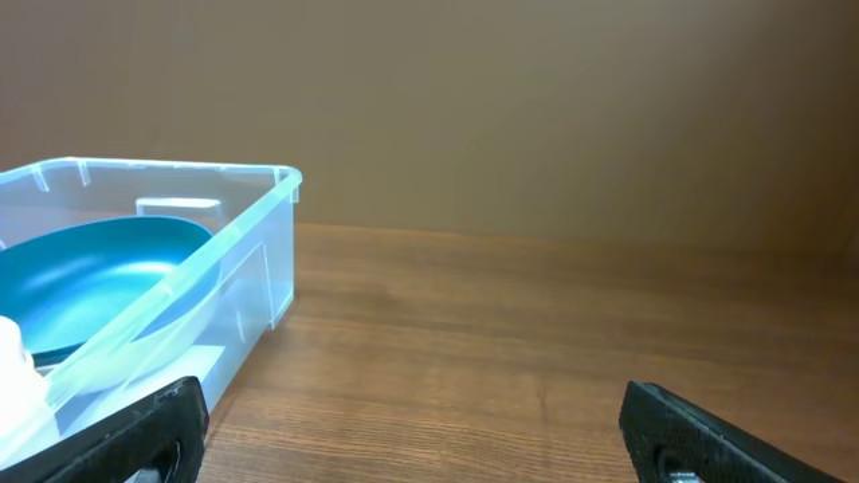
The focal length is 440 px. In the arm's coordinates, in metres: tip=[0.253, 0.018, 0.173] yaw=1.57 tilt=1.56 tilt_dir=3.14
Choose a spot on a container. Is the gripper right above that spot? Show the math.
Container: pixel (247, 282)
Where the gripper would land: below the picture
Offset right in the picture ≈ -0.141 m
Offset up in the picture ≈ 0.232 m
Picture right, in the arm's axes = (cos(yaw), sin(yaw)) = (cos(1.57), sin(1.57)) = (0.001, 1.000)
Picture up, in the arm's axes = (-sin(yaw), cos(yaw)) = (-1.000, 0.001)
Move = offset right × picture right + offset up × picture up = -0.141 × (0.001, 1.000) + 0.232 × (-1.000, 0.001) = (-0.232, -0.141) m
New position = tip + move = (0.253, 0.018) + (-0.232, -0.141) = (0.021, -0.123) m
Distance to move = √((-0.232)² + (-0.141)²) = 0.271 m
Lined up (within 0.02 m)? 0.271 ≥ 0.02, so no
